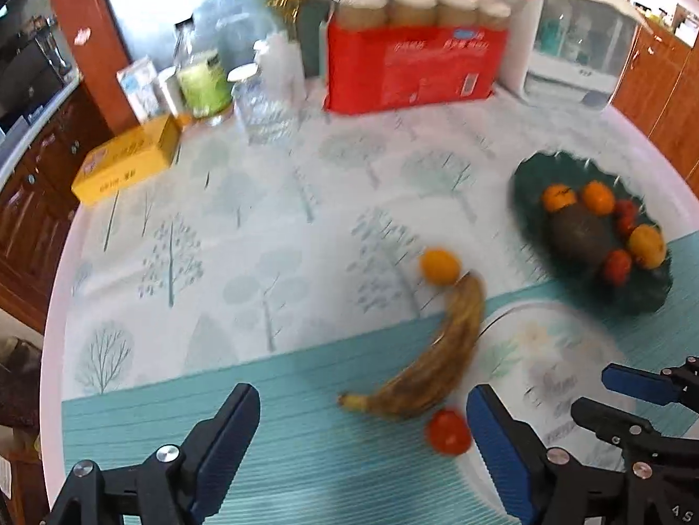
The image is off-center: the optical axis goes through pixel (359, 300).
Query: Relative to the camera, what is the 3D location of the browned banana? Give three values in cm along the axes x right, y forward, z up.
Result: (5.0, 22.5, -4.2)
